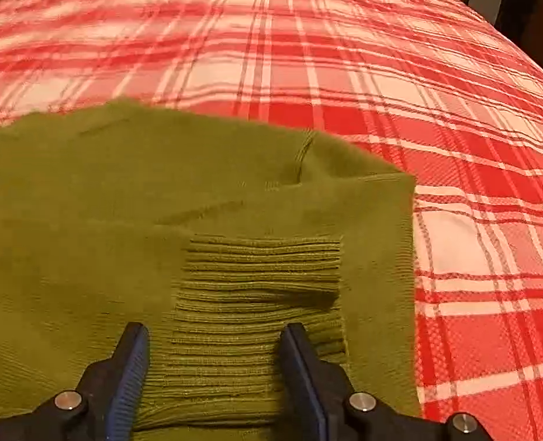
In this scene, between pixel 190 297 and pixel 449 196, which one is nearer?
pixel 190 297

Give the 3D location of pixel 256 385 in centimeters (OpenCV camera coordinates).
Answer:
(-0.4, 5.6, 11.3)

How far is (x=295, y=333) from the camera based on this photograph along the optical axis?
0.112m

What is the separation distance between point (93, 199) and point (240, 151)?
3.22 inches

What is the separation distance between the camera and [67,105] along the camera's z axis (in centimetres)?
24.0

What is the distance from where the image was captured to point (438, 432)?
7.4cm

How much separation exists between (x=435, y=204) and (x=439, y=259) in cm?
4.1

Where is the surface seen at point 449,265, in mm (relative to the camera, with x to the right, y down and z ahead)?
(94, 22, 171)

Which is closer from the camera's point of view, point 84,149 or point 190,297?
point 190,297

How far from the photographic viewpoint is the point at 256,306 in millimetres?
131

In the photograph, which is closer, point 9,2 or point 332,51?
point 332,51

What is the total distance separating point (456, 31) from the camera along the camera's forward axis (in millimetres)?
526

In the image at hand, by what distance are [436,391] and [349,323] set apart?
50 millimetres

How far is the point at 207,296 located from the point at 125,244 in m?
0.043

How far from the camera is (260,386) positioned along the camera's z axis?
0.113 m

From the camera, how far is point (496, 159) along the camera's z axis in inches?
9.86

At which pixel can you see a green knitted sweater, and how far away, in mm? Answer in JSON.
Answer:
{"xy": [69, 245], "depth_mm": 140}

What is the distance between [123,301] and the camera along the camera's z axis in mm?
126

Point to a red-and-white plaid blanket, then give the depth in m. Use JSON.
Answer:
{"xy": [472, 117], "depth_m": 0.290}
